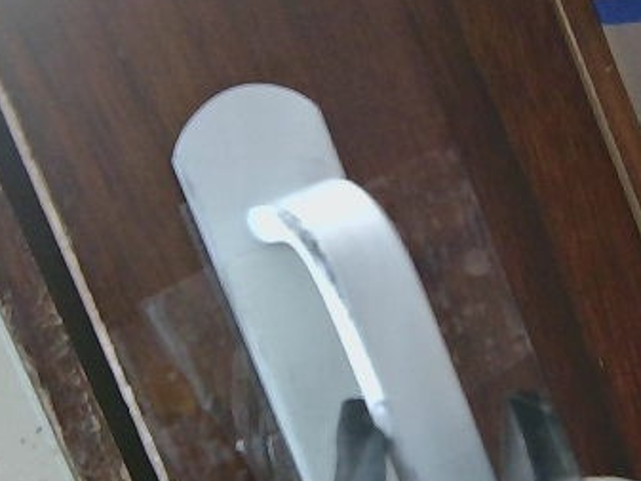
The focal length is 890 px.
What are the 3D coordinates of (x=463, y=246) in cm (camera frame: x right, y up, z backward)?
(3.0, -0.1, -18.5)

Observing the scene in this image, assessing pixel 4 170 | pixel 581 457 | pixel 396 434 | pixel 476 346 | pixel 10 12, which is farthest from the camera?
pixel 581 457

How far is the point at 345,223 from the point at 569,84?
0.568 ft

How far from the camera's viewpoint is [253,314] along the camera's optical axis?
160mm

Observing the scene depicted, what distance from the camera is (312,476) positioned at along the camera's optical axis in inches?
6.49

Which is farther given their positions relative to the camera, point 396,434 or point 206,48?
point 206,48

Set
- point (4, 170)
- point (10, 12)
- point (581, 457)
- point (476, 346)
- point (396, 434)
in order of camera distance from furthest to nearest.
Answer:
point (581, 457), point (4, 170), point (476, 346), point (10, 12), point (396, 434)

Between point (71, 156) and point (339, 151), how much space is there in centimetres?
5.0

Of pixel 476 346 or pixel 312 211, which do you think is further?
pixel 476 346

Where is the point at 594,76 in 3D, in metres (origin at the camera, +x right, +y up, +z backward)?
(0.090, 0.054, -0.287)

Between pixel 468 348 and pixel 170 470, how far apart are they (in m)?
0.064

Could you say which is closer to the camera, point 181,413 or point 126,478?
point 181,413

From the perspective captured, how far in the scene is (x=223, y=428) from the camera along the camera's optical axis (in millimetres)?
163

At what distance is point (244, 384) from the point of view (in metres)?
0.164

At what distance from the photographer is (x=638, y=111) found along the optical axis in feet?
0.951

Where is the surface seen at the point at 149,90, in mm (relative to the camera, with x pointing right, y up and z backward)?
(-31, 27, -162)

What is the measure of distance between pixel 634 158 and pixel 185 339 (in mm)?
188

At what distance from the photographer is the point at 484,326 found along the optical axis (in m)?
0.186

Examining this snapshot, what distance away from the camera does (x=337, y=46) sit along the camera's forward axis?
0.578 feet

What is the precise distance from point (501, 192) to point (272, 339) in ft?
0.448

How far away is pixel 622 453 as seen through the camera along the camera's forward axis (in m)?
0.285

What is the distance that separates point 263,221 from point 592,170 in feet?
0.544

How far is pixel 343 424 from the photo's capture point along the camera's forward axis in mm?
139
